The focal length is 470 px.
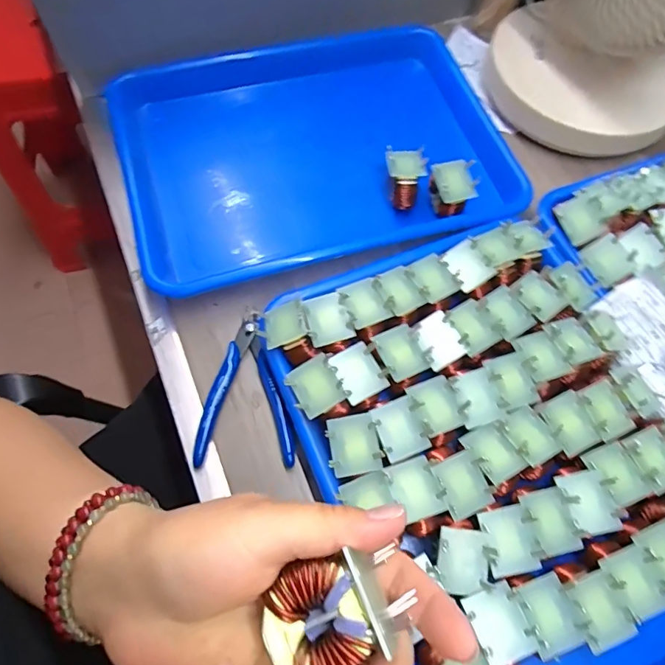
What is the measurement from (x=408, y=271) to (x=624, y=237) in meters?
0.18

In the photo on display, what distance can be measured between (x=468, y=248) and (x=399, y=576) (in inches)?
9.65

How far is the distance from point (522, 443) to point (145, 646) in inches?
8.91

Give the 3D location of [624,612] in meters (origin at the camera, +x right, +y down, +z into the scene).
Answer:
(0.165, 0.158, 0.254)

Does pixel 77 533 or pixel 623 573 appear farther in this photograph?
pixel 623 573

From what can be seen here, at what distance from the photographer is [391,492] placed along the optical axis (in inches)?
11.04

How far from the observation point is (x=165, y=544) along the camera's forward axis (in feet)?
0.53

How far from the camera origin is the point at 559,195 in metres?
0.39

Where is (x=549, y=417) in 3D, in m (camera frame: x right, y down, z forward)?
(0.142, 0.056, 0.297)

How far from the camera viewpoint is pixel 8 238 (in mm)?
1468

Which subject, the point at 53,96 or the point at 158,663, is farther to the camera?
the point at 53,96

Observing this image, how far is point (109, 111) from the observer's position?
17.72 inches

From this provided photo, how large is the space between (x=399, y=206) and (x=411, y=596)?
310 millimetres

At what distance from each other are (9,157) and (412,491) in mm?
1024

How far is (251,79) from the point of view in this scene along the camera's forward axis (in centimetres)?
46.3

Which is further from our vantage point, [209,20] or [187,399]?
[209,20]

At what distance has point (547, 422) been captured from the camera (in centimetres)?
29.9

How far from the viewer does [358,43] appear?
473 mm

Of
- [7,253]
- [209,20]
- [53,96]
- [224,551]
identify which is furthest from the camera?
[7,253]

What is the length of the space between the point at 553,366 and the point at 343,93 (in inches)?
13.10

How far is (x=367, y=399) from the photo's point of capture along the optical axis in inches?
12.11

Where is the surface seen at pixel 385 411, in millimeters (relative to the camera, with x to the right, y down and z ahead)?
(35, 51, 299)

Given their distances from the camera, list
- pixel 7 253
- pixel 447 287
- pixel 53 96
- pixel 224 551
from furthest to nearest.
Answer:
pixel 7 253
pixel 53 96
pixel 447 287
pixel 224 551
